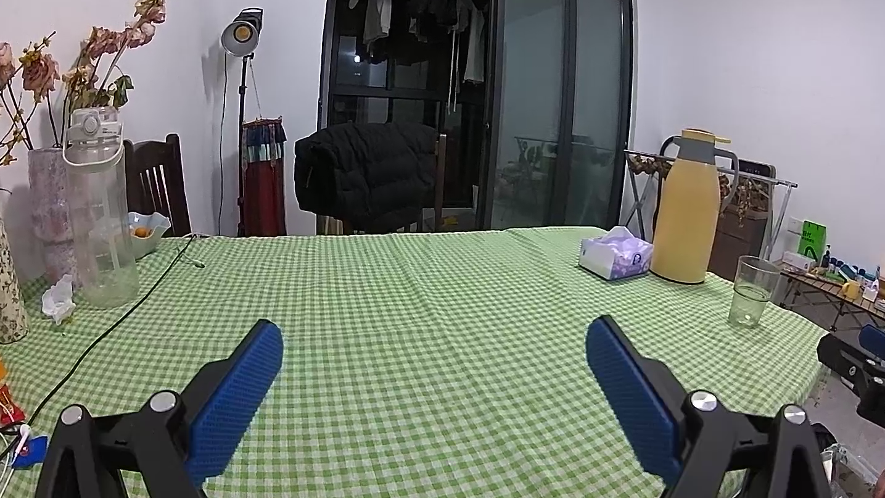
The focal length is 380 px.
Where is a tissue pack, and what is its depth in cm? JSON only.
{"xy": [615, 255], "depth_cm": 64.2}
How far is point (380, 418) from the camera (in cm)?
30.7
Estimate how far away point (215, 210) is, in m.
1.74
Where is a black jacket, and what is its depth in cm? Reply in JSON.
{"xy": [369, 176], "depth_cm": 125.7}
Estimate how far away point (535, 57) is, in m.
2.37
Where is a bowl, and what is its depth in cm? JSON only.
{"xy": [143, 246], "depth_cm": 57.3}
